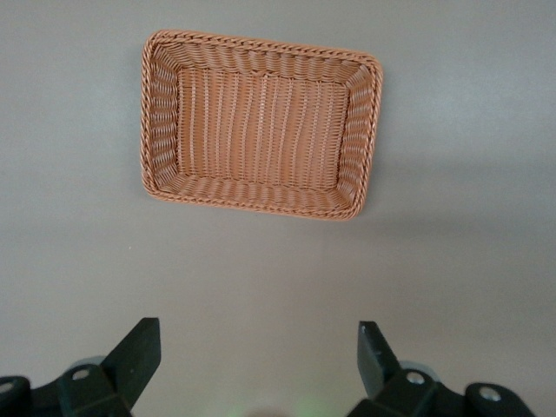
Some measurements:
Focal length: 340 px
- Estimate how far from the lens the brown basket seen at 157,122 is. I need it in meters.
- 0.513 meters
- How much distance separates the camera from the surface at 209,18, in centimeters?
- 51.9 centimeters
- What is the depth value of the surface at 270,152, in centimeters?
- 55.8 centimeters
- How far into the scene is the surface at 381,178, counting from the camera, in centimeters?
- 56.9 centimeters
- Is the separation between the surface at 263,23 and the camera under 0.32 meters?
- nope
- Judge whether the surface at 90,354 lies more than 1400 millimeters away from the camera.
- nope
